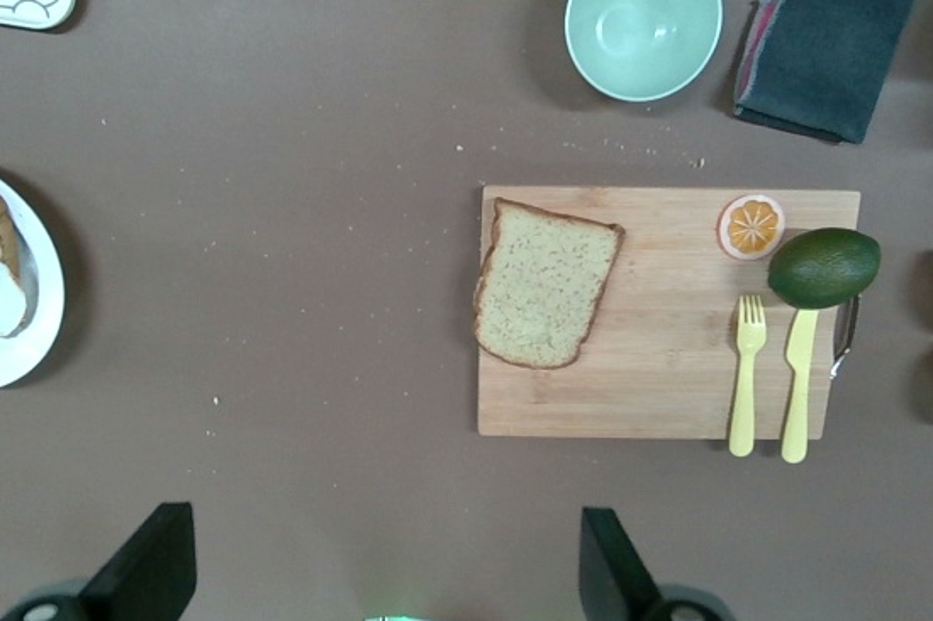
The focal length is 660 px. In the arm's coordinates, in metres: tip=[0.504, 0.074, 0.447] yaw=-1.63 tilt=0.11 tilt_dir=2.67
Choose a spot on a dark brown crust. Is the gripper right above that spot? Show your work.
Dark brown crust: pixel (497, 201)
Where the gripper would land: (441, 243)
Offset right in the picture ≈ 0.050 m
Offset up in the picture ≈ 0.041 m
Picture right, in the arm's axes = (cos(yaw), sin(yaw)) = (cos(-1.63), sin(-1.63)) = (-0.059, -0.998)
Picture up, in the arm's axes = (-sin(yaw), cos(yaw)) = (0.998, -0.059)
Move = offset right × picture right + offset up × picture up = 0.050 × (-0.059, -0.998) + 0.041 × (0.998, -0.059) = (0.038, -0.052) m
Goal = tip + move = (0.504, 0.074) + (0.038, -0.052) = (0.542, 0.022) m
Length of the move = √(0.038² + (-0.052)²) = 0.064 m
Lined up (within 0.02 m)? 0.064 ≥ 0.02, so no
